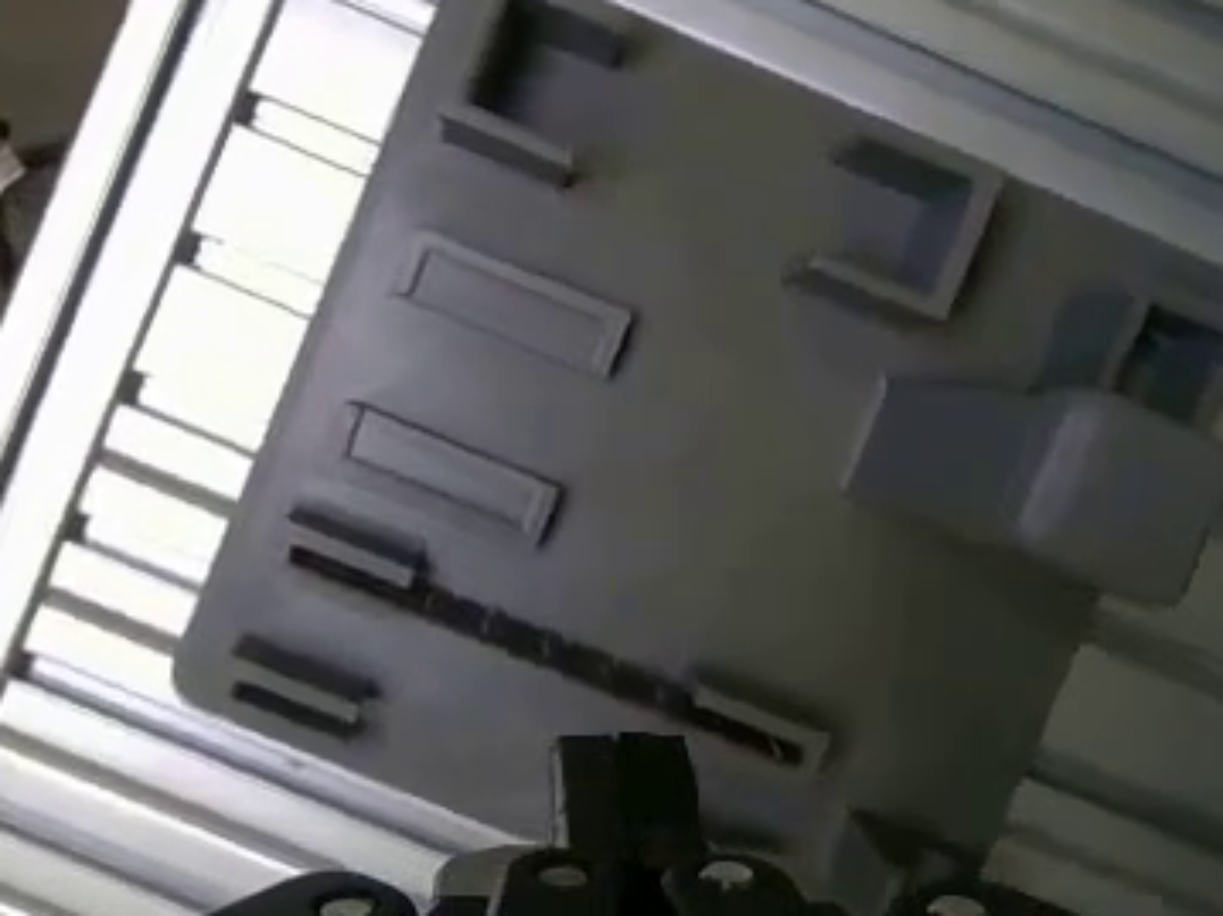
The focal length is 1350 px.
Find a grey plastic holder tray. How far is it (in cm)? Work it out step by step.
Location: (550, 509)
Edge pixels: (317, 321), (1080, 633)
Span in the image = sqrt((1080 - 317)**2 + (633 - 321)**2) = 824 px
True span ~ 21.4 cm
Distance from the camera = focal length * true span / span in the image = 1350 * 21.4 / 824 = 35.1 cm
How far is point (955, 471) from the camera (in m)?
0.26
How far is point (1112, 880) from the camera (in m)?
0.36
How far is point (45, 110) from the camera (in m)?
1.11
